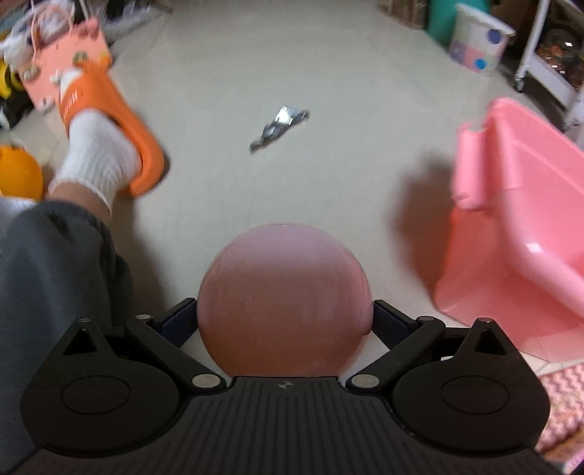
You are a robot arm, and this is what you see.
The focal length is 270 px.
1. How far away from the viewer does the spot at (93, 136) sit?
24 centimeters
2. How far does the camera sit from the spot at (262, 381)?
6 centimeters
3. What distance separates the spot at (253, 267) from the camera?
12 centimeters
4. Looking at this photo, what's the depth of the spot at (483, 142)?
17 centimeters
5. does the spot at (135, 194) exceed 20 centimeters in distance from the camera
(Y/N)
Y
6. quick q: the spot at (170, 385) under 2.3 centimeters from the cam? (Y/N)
N
